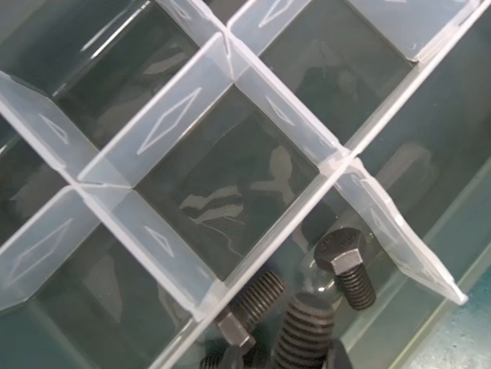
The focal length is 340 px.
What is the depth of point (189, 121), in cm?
16.6
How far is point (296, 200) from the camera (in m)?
0.17
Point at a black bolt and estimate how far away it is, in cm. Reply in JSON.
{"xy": [305, 338], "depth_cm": 7.4}
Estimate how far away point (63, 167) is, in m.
0.12
